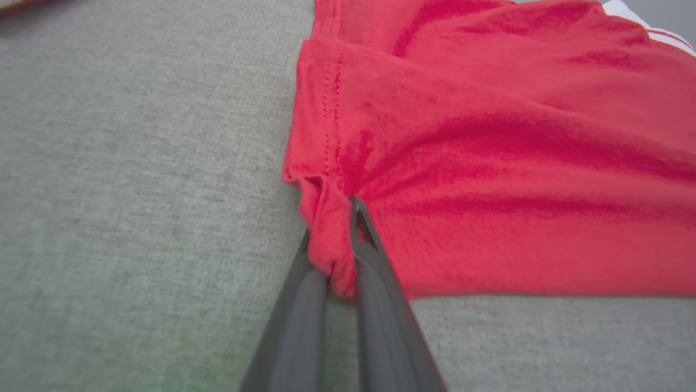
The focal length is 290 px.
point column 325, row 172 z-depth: 10 cm.
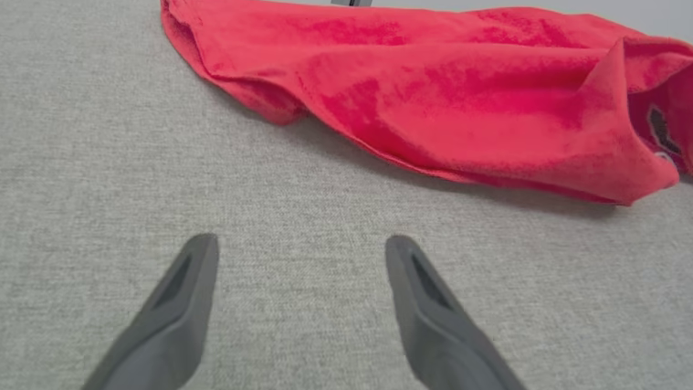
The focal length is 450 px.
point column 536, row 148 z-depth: 21 cm.
